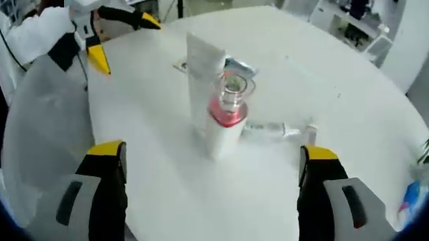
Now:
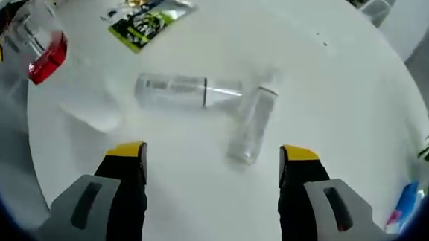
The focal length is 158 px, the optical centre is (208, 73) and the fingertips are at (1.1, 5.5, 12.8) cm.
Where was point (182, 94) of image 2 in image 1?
[272, 133]
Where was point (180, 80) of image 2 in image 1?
[270, 124]
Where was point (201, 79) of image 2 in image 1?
[280, 123]
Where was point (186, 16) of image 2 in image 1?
[251, 78]
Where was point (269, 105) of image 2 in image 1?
[314, 136]
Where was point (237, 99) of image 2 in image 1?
[299, 134]
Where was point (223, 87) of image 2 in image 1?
[292, 128]
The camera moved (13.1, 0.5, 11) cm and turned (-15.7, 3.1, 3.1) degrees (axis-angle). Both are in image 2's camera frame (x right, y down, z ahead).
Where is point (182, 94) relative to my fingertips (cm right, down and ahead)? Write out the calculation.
In image 1: (272, 133)
Lens distortion: too large to triangulate
Estimated depth ≈ 16.4 cm
Right of the camera ≈ -2.8 cm
Down from the camera ≈ 2.3 cm
From the fingertips = (right, down, depth) − fingertips = (-2.8, 2.3, 16.4) − (1.1, 5.5, 12.8) = (-3.9, -3.2, 3.6) cm
Is that point where the fingertips would close? no
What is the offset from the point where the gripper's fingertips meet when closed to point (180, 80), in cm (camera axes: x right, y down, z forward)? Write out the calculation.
In image 1: (270, 124)
Lens distortion: too large to triangulate
Estimated depth ≈ 17.2 cm
Right of the camera = (x − centre x) × depth / focal length = (180 − 208) × 17.2 / 158 = -3.0 cm
Down from the camera = (y − centre y) × depth / focal length = (80 − 73) × 17.2 / 158 = 0.8 cm
From the fingertips = (right, down, depth) − fingertips = (-3.0, 0.8, 17.2) − (1.1, 5.5, 12.8) = (-4.1, -4.7, 4.4) cm
Is that point where the fingertips would close? no
